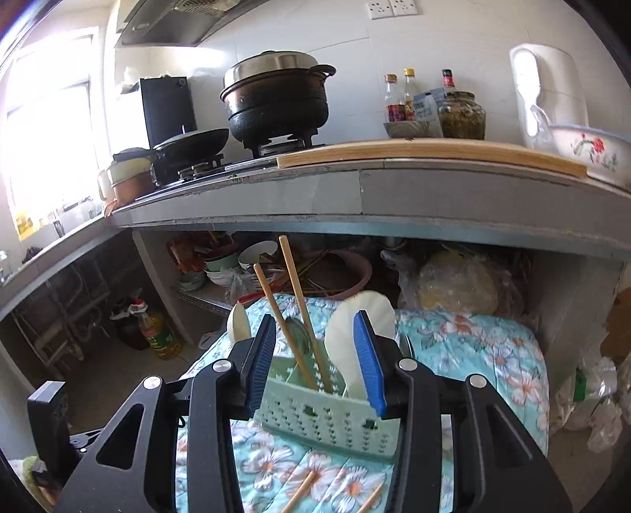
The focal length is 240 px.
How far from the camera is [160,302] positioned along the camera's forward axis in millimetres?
1096

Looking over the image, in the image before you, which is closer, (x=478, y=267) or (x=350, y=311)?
(x=350, y=311)

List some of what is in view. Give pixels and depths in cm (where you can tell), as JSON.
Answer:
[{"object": "oil bottle", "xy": [158, 336], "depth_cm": 98.4}, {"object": "wooden cutting board", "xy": [434, 154], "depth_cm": 23.4}, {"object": "flowered basin", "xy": [588, 150]}, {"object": "black pot", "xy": [276, 99], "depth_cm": 45.6}, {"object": "grey counter", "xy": [355, 190], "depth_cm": 29.0}, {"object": "mint-green perforated utensil holder", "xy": [327, 414], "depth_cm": 19.1}]

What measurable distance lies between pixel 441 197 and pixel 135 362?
5.057 feet

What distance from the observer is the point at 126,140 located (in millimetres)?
1031

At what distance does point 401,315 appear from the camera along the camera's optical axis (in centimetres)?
41.2

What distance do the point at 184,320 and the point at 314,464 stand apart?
1052mm

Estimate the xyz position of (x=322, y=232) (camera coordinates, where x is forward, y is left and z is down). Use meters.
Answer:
(0.398, -0.016, -0.047)

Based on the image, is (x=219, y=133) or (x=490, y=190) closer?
(x=490, y=190)

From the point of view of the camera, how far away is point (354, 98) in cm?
69.8

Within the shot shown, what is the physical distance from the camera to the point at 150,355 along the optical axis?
107.3 centimetres

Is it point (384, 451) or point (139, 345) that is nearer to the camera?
point (384, 451)

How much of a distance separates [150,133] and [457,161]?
1219 mm

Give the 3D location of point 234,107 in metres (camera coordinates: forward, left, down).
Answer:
(0.488, 0.194, -0.378)

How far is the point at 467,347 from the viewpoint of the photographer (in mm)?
316

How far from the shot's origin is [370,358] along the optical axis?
87 mm

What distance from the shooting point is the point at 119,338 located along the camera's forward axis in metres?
1.072

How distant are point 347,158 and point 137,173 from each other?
951 mm
